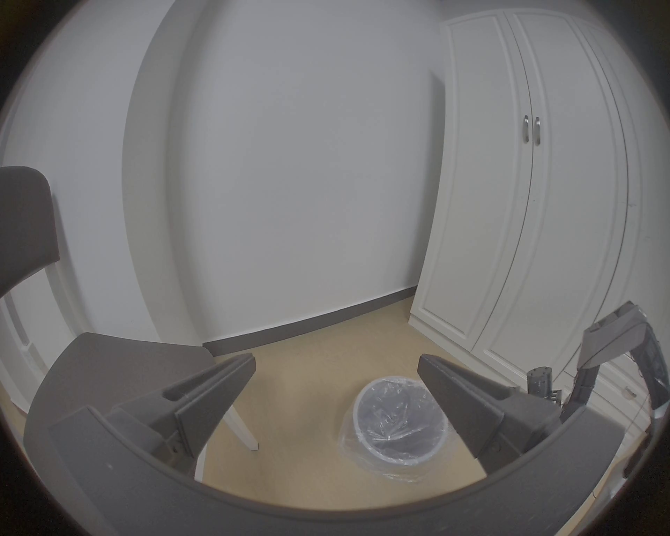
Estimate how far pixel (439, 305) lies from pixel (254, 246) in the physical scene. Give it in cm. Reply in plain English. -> Roughly 88.5 centimetres.
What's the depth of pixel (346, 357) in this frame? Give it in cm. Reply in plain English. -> It's roughly 77.2 centimetres from the lens.
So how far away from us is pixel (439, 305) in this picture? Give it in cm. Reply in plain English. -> It's 81.9 centimetres away.
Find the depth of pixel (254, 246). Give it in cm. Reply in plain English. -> It's roughly 62.5 centimetres from the lens.
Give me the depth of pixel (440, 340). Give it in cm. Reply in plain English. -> Around 83.0 centimetres.
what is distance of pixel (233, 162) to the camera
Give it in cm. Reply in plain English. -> Pixel (233, 162) sits about 48.2 centimetres away.
